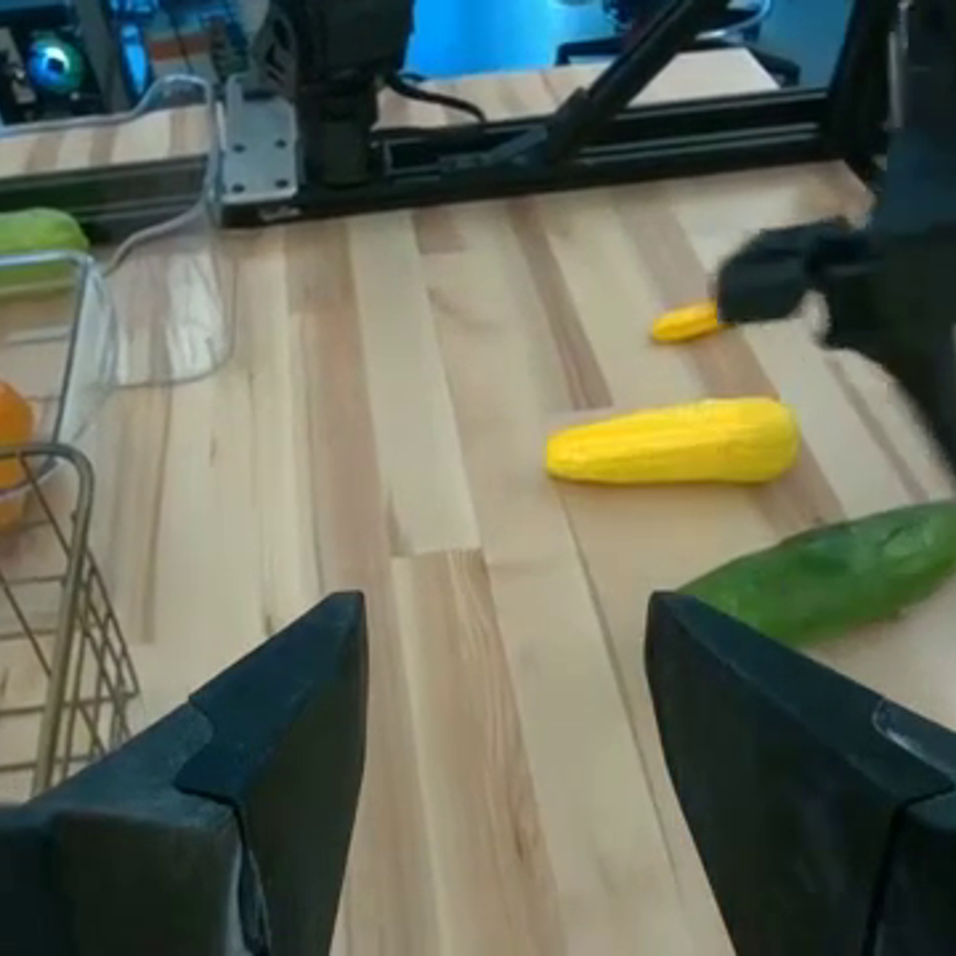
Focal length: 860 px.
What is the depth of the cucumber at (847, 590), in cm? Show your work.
True span ≈ 4.4 cm
Edge pixels: (824, 526), (860, 626)
Span in pixels = √((860 − 824)² + (626 − 526)²) = 106 px
Depth = focal length × true span ÷ span in pixels = 860 × 4.4 ÷ 106 = 35.7 cm
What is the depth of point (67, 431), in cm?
33.9
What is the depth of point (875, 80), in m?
0.593
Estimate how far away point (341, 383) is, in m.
0.493
